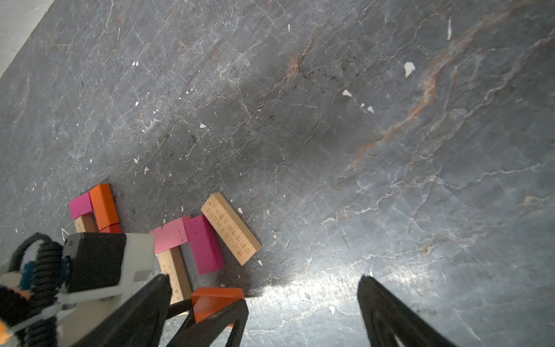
1. Give me the depth of point x=79, y=18.
[1] 18 cm
[2] 33 cm
2
2. Depth of point x=361, y=310 from the viewer?
[1] 34 cm
[2] 9 cm
[3] 18 cm
2
3. Distance of point x=264, y=59 relative to point x=79, y=18?
[1] 36 cm
[2] 137 cm
[3] 18 cm
[4] 70 cm
1
4. Distance from point x=150, y=179 to point x=65, y=144?
[1] 22 cm
[2] 44 cm
[3] 170 cm
[4] 87 cm
1
5. Depth of point x=150, y=179 from the viewer?
[1] 27 cm
[2] 54 cm
[3] 14 cm
1
6. Give me the range from the camera to point x=48, y=114.
[1] 37 cm
[2] 114 cm
[3] 65 cm
1
